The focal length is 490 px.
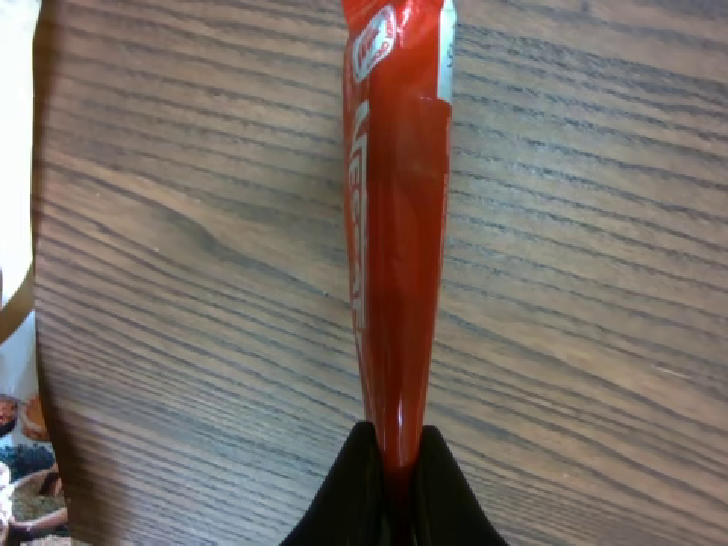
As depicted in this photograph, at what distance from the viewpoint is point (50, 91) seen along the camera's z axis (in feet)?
0.546

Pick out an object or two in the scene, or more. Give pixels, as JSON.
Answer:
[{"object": "red sachet", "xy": [396, 228]}]

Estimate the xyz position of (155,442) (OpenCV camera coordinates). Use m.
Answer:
(-0.073, 0.060, 0.180)

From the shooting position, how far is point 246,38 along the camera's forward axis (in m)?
0.160

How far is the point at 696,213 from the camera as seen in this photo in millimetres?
155

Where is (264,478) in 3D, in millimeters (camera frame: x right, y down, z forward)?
(-35, 73, 178)

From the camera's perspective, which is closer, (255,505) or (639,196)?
(639,196)

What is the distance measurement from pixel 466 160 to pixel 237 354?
102 millimetres

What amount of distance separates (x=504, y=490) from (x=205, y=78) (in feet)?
0.570

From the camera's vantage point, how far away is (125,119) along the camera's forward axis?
0.543 feet

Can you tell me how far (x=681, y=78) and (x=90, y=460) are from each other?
0.790 feet

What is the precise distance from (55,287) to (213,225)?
5.9 centimetres

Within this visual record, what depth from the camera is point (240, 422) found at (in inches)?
6.94

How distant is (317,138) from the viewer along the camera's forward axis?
0.531 feet

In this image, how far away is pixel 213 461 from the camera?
179 mm

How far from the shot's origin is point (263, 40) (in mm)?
159

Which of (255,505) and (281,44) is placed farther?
(255,505)
